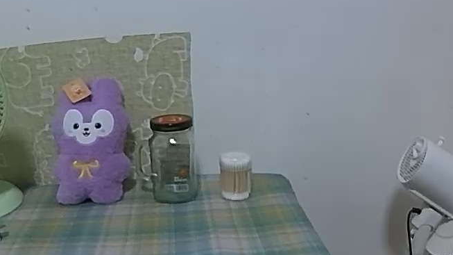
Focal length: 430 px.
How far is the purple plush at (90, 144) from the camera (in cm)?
76.8
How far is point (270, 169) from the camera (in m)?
0.847
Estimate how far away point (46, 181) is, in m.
0.852
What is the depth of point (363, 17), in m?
0.744
